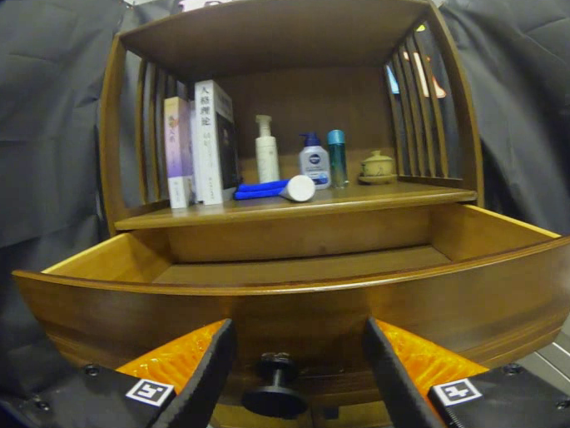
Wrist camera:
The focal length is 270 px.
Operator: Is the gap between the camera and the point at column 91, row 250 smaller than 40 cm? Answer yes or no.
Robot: Yes.
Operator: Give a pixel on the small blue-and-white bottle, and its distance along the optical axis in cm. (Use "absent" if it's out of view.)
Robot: column 314, row 161, 56.8 cm
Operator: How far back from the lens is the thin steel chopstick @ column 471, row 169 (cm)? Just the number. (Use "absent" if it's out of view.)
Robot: absent
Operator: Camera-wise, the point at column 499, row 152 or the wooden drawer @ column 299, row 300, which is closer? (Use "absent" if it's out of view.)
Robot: wooden drawer @ column 299, row 300
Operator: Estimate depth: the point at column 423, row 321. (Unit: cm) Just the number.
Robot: 14.5
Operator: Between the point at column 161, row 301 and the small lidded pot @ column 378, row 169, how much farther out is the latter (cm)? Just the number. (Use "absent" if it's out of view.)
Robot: 41.8
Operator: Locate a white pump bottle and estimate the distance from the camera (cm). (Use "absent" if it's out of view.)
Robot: column 266, row 150, 58.3 cm
